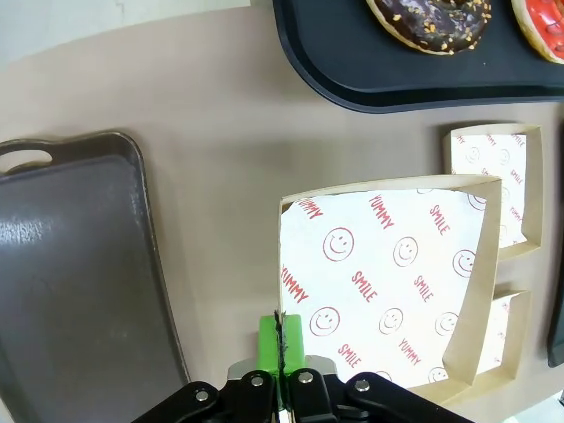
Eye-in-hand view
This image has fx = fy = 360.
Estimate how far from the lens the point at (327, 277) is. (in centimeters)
Close to 17.7 cm.
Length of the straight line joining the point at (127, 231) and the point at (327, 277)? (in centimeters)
Best guess: 23.2 cm.
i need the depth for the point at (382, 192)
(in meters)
Maybe 0.180 m.
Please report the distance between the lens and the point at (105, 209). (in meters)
The point at (105, 209) sits about 0.326 m away.
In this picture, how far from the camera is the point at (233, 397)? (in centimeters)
Its depth is about 9.5 cm.
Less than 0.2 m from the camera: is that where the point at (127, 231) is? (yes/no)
no
